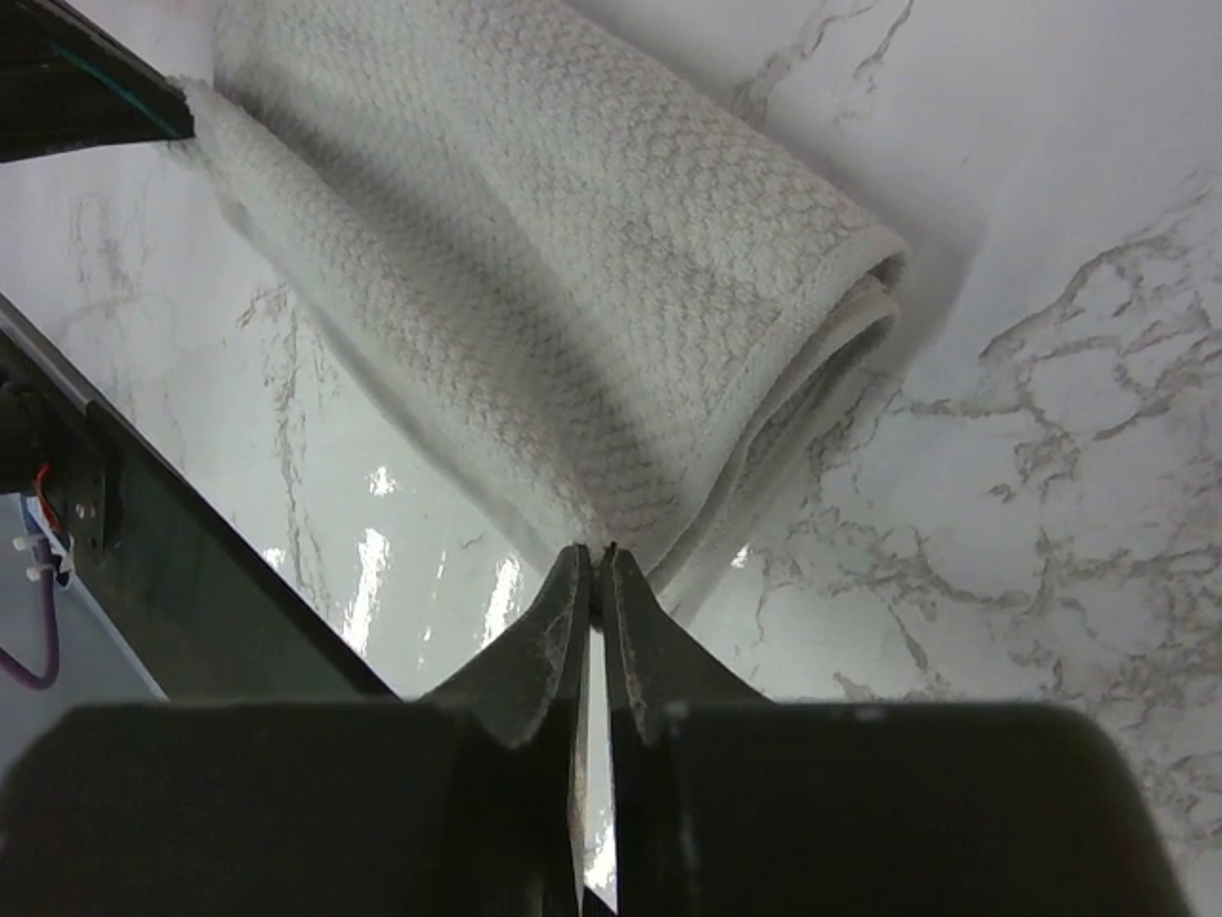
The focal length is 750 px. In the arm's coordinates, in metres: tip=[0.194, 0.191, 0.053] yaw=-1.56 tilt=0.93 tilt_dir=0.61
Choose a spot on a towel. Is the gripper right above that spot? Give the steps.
Towel: pixel (596, 295)
Going straight down, the gripper lands at: (661, 541)
Offset right in the image ≈ -0.017 m
Offset up in the image ≈ 0.055 m
Image right, in the arm's axes = (cos(yaw), sin(yaw)) = (cos(-1.56), sin(-1.56)) = (0.011, -1.000)
Image up, in the arm's axes = (-sin(yaw), cos(yaw)) = (1.000, 0.011)
Move = offset right × image right + offset up × image up = -0.017 × (0.011, -1.000) + 0.055 × (1.000, 0.011) = (0.055, 0.018) m
New position = tip + move = (0.194, 0.191) + (0.055, 0.018) = (0.249, 0.209) m
Distance to move = √(0.055² + 0.018²) = 0.058 m
Lined up (within 0.02 m)? 0.058 ≥ 0.02, so no
